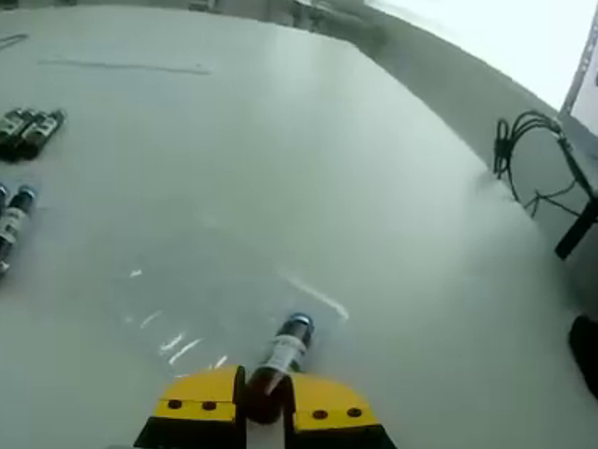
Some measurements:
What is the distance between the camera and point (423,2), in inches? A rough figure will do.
48 inches
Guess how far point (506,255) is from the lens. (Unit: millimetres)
312 millimetres
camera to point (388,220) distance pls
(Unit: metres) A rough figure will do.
0.29 metres
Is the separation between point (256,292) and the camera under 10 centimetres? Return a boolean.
False
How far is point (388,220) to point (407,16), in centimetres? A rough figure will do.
152 centimetres
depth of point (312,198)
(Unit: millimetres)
284 millimetres
